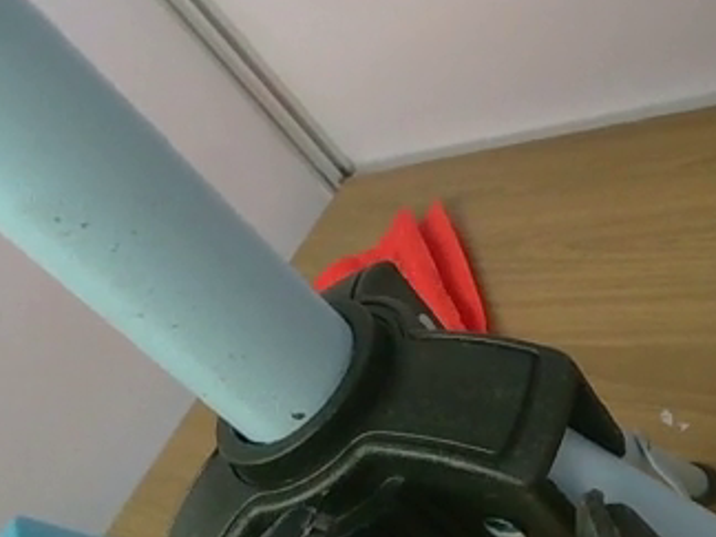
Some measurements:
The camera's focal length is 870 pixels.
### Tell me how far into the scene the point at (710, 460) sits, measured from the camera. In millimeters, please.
It's 399 mm away.

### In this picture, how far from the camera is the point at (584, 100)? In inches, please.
Roughly 26.8 in from the viewpoint.

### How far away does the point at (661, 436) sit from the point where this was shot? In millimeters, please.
Its depth is about 429 mm.

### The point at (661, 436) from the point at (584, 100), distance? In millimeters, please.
~337 mm

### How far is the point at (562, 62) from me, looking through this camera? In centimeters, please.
Its depth is about 66.4 cm.

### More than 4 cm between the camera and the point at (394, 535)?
yes

